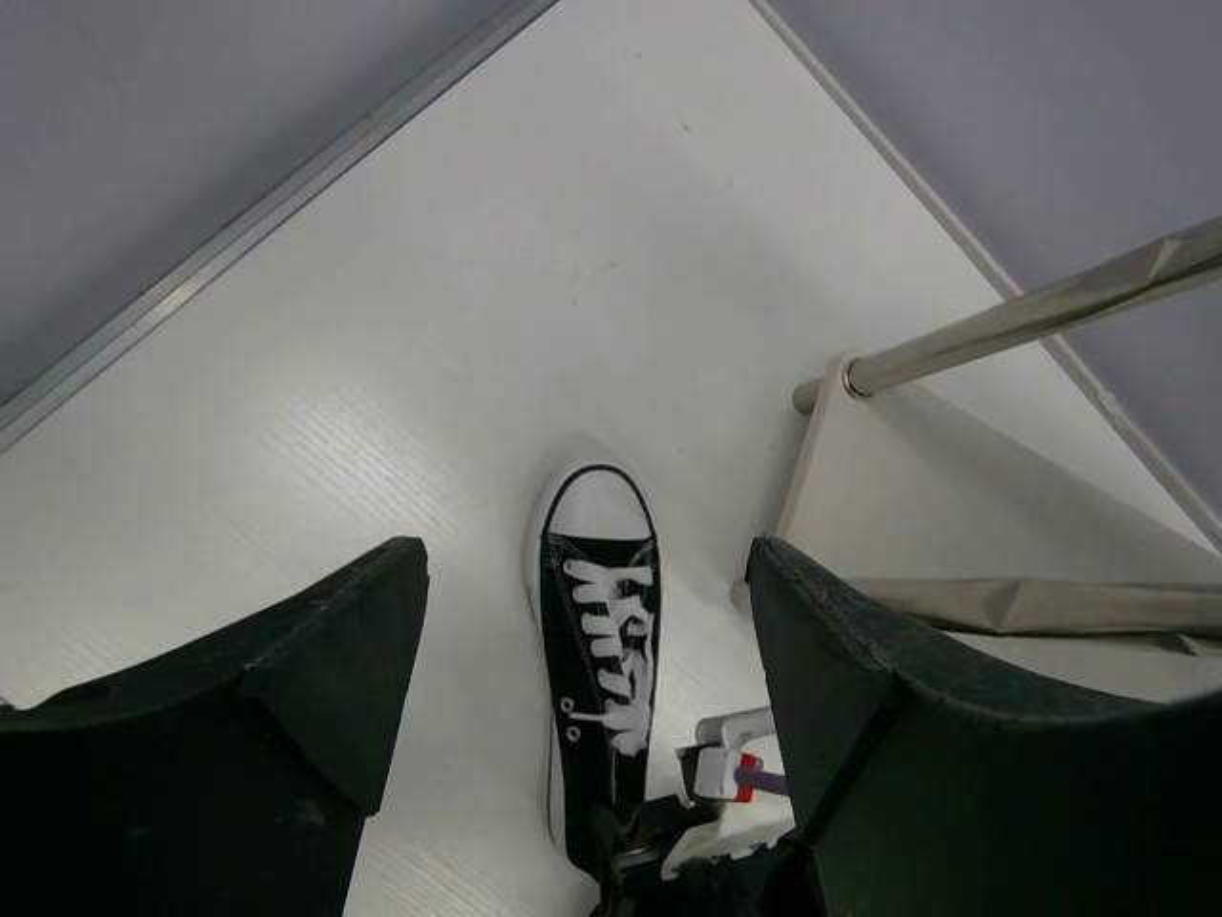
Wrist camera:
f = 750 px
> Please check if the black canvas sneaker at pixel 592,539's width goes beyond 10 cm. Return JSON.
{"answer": false}
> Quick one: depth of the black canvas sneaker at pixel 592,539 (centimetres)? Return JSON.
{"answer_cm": 47.2}
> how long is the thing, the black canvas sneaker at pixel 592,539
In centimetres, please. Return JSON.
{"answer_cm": 25.5}
